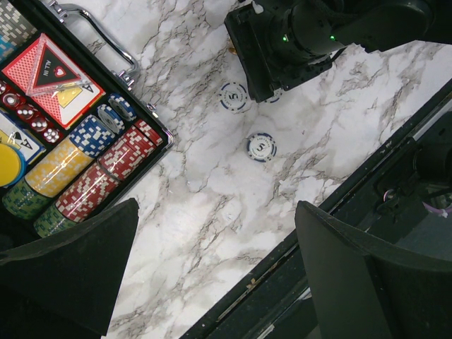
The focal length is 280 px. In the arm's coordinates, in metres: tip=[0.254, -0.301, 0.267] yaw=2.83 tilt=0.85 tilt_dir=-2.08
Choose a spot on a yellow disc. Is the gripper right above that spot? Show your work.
Yellow disc: at (10, 160)
Where the gripper would land: (184, 178)
Gap right in the picture ≈ -0.199 m
Gap up in the picture ≈ 0.027 m
Picture right, in the arm's axes = (cos(yaw), sin(yaw)) = (cos(2.83), sin(2.83)) = (-0.952, 0.307)
Picture up, in the arm's axes = (-sin(yaw), cos(yaw)) = (-0.307, -0.952)
Move = gap right * picture right + gap up * picture up = -0.199 * (-0.952, 0.307) + 0.027 * (-0.307, -0.952) = (0.181, -0.087) m
Goal = tip + move = (0.254, -0.301) + (0.181, -0.087) = (0.435, -0.388) m
Distance to move = sqrt(0.181^2 + (-0.087)^2) = 0.201 m
Lined up (within 0.02 m)? 0.201 >= 0.02, so no
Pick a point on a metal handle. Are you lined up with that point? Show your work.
Metal handle: at (129, 75)
Where the gripper would land: (184, 178)
Gap right in the picture ≈ -0.069 m
Gap up in the picture ≈ 0.131 m
Picture right, in the arm's axes = (cos(yaw), sin(yaw)) = (cos(2.83), sin(2.83)) = (-0.952, 0.307)
Picture up, in the arm's axes = (-sin(yaw), cos(yaw)) = (-0.307, -0.952)
Move = gap right * picture right + gap up * picture up = -0.069 * (-0.952, 0.307) + 0.131 * (-0.307, -0.952) = (0.025, -0.146) m
Goal = tip + move = (0.254, -0.301) + (0.025, -0.146) = (0.279, -0.447) m
Distance to move = sqrt(0.025^2 + (-0.146)^2) = 0.148 m
Lined up (within 0.02 m)? 0.148 >= 0.02, so no
